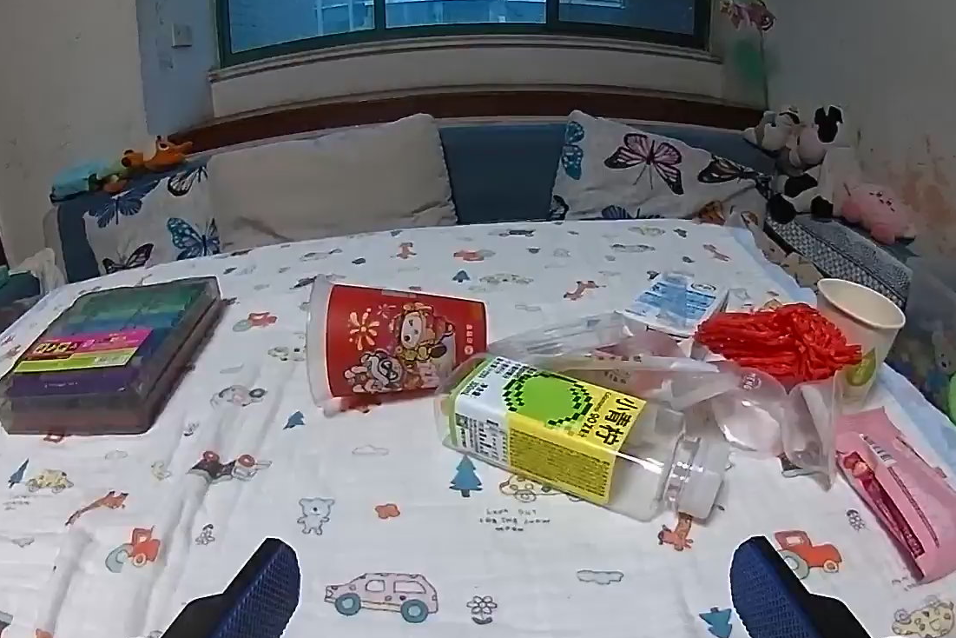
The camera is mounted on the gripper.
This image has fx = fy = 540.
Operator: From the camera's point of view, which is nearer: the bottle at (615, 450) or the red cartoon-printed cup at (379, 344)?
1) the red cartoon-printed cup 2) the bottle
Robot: 2
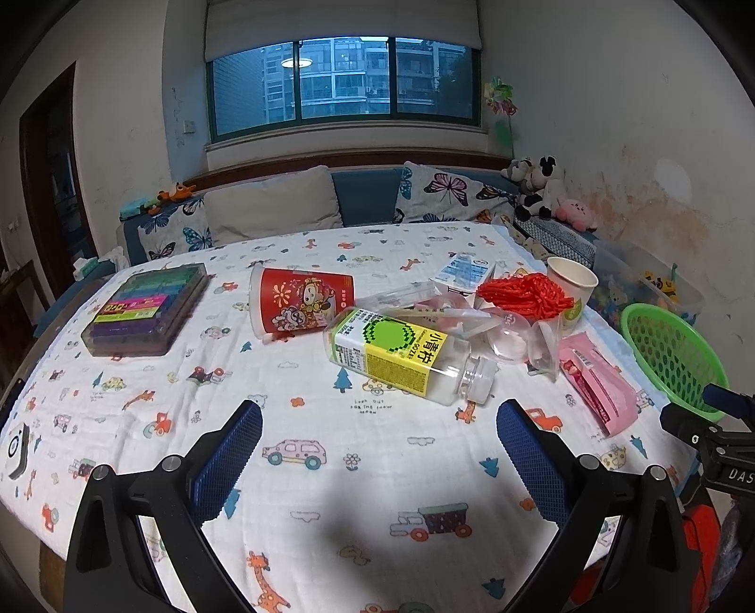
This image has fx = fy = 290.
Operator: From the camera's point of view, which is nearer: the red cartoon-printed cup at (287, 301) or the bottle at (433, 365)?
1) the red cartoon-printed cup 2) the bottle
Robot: 2
